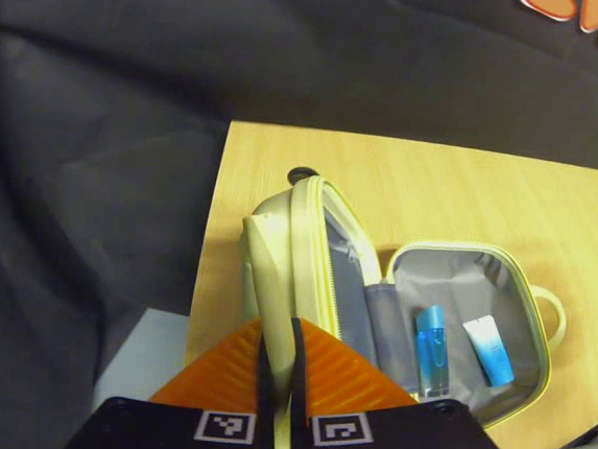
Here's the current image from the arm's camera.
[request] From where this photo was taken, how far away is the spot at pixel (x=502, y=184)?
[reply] approx. 65.4 centimeters
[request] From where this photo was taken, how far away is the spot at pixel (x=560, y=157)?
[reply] approx. 65.8 centimeters
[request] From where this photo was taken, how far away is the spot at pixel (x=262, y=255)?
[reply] approx. 15.7 centimeters
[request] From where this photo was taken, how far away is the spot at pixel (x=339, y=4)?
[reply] approx. 36.0 centimeters
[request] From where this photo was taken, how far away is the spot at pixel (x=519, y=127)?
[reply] approx. 55.8 centimeters
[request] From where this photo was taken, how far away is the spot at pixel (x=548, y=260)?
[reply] approx. 52.8 centimeters
